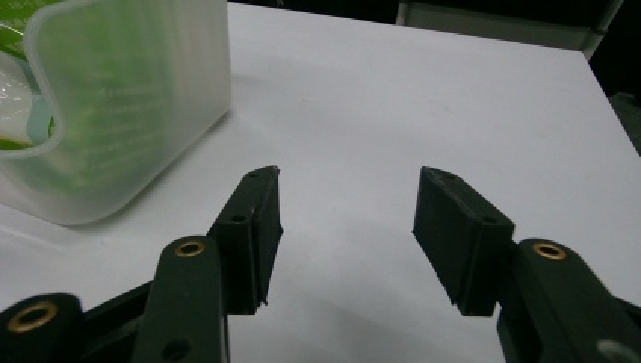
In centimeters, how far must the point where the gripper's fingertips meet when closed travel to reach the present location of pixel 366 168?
8.1

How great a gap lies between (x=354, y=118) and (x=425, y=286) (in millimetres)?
128

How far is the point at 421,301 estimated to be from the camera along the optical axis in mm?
131

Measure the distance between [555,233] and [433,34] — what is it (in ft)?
0.897

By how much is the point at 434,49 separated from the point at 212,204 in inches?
10.78

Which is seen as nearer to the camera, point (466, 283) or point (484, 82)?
point (466, 283)

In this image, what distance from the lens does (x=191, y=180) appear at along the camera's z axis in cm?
17.9

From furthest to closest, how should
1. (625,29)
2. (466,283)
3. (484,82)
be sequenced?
(625,29) → (484,82) → (466,283)

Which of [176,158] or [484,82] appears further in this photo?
[484,82]

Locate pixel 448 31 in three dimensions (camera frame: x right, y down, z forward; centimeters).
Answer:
(58.0, -67.9, 147.7)

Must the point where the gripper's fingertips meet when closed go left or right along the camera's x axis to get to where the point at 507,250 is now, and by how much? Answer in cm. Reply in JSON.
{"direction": "right", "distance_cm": 3.3}

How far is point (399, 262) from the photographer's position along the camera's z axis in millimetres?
145

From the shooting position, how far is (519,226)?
0.162m

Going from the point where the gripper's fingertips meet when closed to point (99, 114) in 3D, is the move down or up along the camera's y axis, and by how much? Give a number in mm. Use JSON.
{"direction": "up", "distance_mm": 32}

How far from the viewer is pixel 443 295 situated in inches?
5.26

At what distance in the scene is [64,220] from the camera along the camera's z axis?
0.466 ft

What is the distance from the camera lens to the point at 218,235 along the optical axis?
0.236 feet

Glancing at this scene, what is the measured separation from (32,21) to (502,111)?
10.42 inches

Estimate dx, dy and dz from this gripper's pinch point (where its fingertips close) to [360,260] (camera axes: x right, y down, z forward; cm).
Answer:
(0.9, 2.8, 3.2)

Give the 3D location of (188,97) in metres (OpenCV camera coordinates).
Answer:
(-0.070, -0.045, 0.175)

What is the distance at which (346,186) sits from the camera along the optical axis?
0.179 metres

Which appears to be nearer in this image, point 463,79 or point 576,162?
point 576,162

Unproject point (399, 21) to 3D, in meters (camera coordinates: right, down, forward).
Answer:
(0.361, -0.719, 1.476)

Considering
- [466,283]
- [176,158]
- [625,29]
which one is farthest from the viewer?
[625,29]

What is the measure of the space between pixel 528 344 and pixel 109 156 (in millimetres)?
154

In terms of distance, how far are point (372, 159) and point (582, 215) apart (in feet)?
0.368

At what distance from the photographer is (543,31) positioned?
132.3cm
